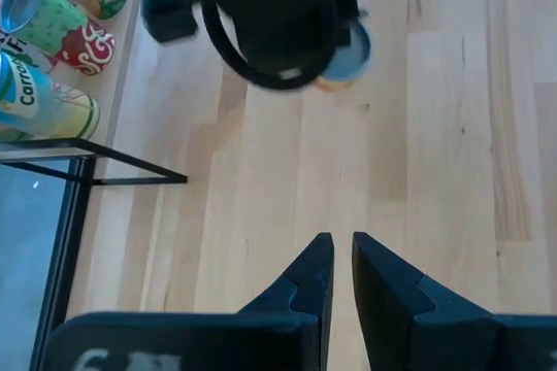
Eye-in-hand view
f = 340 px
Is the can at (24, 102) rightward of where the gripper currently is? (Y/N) N
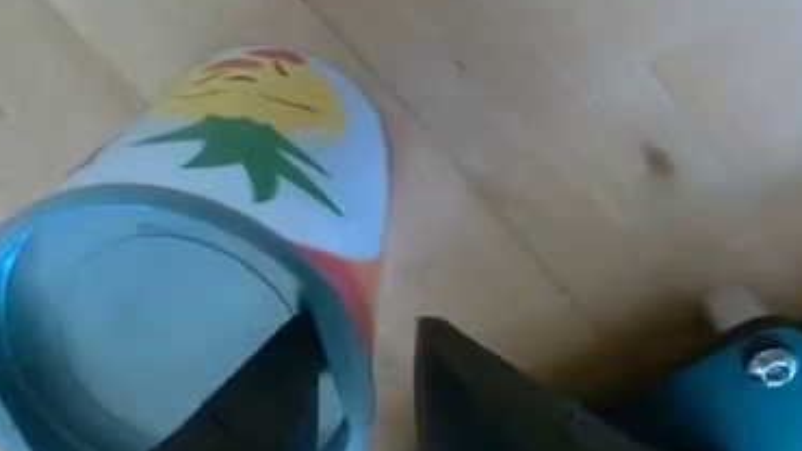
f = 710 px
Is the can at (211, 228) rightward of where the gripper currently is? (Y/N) N
